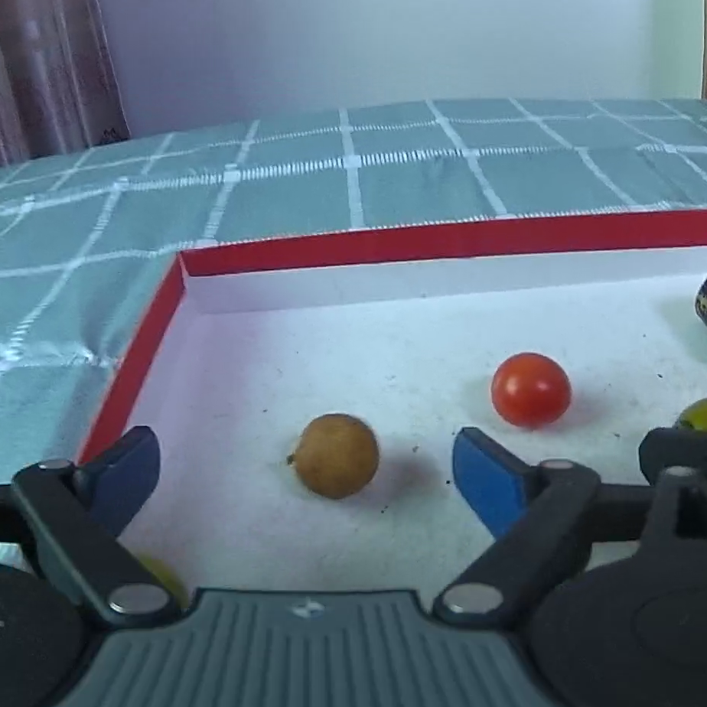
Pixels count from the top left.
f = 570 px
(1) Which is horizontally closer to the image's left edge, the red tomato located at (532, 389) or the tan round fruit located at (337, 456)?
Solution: The tan round fruit
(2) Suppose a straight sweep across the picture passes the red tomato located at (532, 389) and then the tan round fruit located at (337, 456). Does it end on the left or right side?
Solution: Left
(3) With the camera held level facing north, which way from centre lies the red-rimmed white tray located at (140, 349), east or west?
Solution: West
